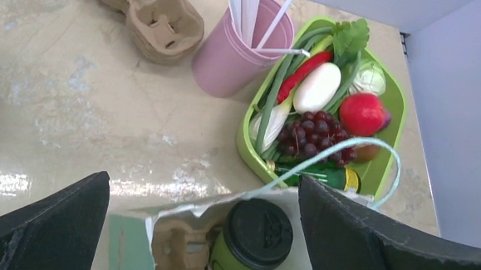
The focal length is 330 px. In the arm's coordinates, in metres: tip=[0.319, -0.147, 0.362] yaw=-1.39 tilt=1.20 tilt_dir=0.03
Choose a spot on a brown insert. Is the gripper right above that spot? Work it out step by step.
Brown insert: at (180, 247)
Going straight down, the gripper lands at: (116, 219)
Offset right in the image: about 0.082 m
Offset up in the image: about -0.036 m
Image right, in the arm's axes = (cos(yaw), sin(yaw)) = (cos(-1.39), sin(-1.39)) = (0.180, -0.984)
Image up, in the arm's axes = (-sin(yaw), cos(yaw)) = (0.984, 0.180)
Move = offset right * image right + offset up * image up = 0.082 * (0.180, -0.984) + (-0.036) * (0.984, 0.180) = (-0.021, -0.087) m
Target = tip + move = (0.319, -0.147) + (-0.021, -0.087) = (0.298, -0.234) m
Length of the move = sqrt((-0.021)^2 + (-0.087)^2) = 0.089 m
Lined up (within 0.02 m)? 0.089 >= 0.02, so no
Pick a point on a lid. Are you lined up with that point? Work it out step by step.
Lid: at (258, 230)
Going straight down, the gripper lands at: (116, 219)
Offset right in the image: about 0.152 m
Offset up in the image: about -0.016 m
Image right, in the arm's axes = (cos(yaw), sin(yaw)) = (cos(-1.39), sin(-1.39)) = (0.180, -0.984)
Image up, in the arm's axes = (-sin(yaw), cos(yaw)) = (0.984, 0.180)
Move = offset right * image right + offset up * image up = 0.152 * (0.180, -0.984) + (-0.016) * (0.984, 0.180) = (0.012, -0.152) m
Target = tip + move = (0.319, -0.147) + (0.012, -0.152) = (0.331, -0.299) m
Length of the move = sqrt(0.012^2 + (-0.152)^2) = 0.152 m
Lined up (within 0.02 m)? 0.152 >= 0.02, so no
